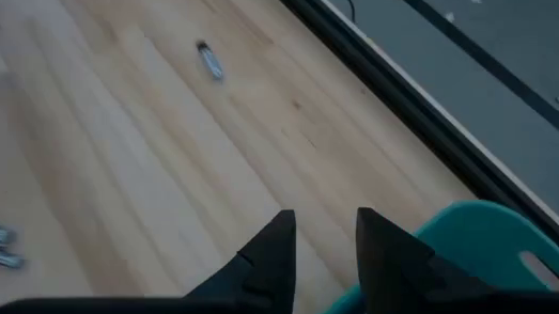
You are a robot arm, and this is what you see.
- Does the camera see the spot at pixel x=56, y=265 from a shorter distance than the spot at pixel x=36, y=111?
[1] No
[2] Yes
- 2
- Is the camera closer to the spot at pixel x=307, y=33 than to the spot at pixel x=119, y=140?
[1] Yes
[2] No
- 2
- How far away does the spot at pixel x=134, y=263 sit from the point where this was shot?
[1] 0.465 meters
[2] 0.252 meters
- 2
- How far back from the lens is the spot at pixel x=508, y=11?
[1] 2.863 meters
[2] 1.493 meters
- 2
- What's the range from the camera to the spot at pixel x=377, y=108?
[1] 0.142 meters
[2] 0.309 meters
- 2
